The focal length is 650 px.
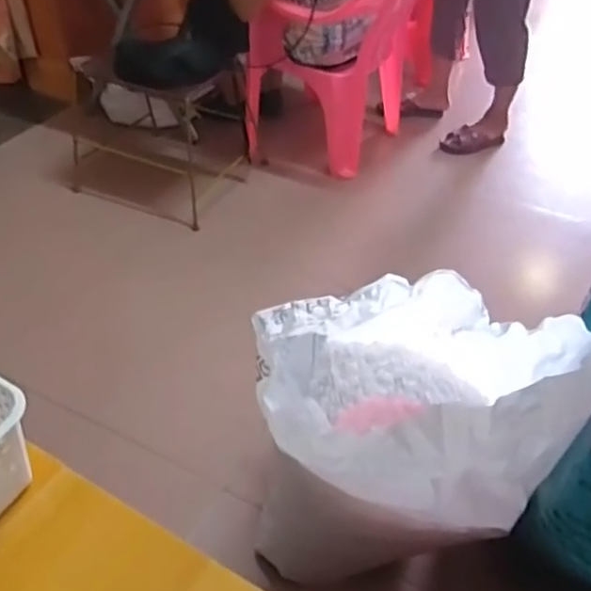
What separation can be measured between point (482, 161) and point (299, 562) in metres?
1.403

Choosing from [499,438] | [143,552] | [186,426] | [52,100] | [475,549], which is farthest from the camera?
[52,100]

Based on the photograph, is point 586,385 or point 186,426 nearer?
point 586,385

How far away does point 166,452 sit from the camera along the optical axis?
4.608 feet

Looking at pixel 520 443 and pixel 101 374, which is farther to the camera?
pixel 101 374

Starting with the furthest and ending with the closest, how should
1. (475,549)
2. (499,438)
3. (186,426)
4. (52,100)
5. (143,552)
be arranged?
(52,100)
(186,426)
(475,549)
(499,438)
(143,552)

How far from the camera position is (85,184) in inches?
73.71

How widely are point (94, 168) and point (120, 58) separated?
0.318 metres

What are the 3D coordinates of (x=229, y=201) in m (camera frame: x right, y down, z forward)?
(-0.188, -0.268, 1.848)

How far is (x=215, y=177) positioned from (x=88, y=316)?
591 mm

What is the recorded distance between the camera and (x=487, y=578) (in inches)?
40.09

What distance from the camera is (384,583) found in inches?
41.11

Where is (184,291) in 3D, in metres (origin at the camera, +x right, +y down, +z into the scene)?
(-0.254, -0.012, 1.510)

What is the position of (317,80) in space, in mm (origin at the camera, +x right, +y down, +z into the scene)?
(62, -610, 1822)

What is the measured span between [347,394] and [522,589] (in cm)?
38.8

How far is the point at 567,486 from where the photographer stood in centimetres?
80.7

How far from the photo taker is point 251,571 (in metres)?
1.072

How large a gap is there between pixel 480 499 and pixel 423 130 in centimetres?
154.1

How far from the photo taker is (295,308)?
75.2cm

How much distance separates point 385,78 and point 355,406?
4.251 feet

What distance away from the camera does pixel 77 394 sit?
140.3cm

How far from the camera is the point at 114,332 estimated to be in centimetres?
145.9
